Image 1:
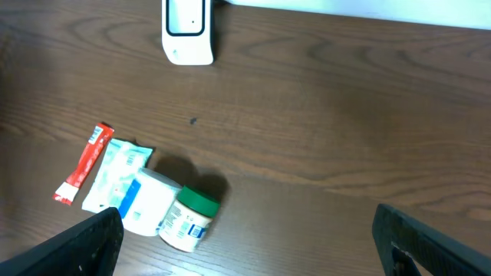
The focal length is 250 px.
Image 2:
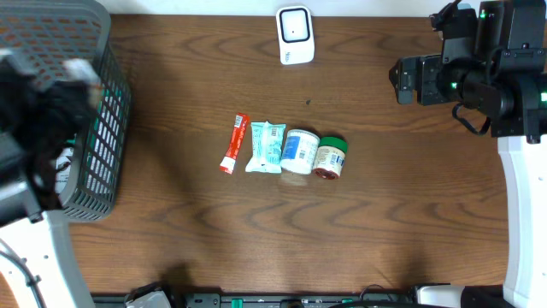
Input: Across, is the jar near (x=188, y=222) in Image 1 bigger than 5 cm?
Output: yes
